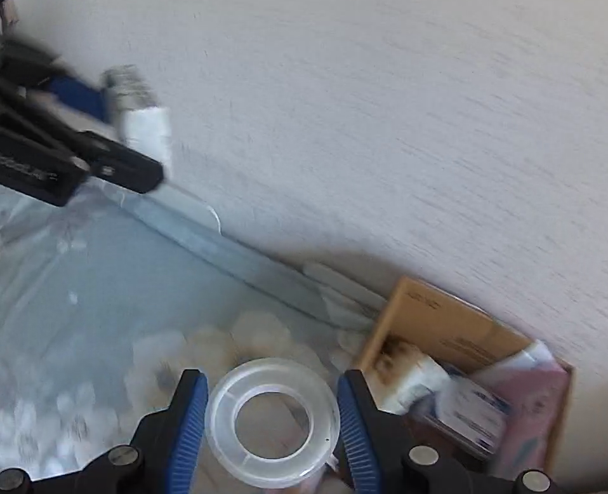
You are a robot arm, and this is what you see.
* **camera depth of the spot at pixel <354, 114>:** 27.8 cm
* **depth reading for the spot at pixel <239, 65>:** 28.7 cm
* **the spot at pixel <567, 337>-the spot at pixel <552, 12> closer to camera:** the spot at pixel <552, 12>
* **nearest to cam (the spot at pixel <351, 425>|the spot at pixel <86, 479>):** the spot at pixel <86, 479>
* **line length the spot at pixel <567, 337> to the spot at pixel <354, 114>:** 26.4 cm
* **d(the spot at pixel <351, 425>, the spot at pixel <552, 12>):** 22.6 cm
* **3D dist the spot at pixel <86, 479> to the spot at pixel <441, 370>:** 31.5 cm
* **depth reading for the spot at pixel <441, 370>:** 32.0 cm
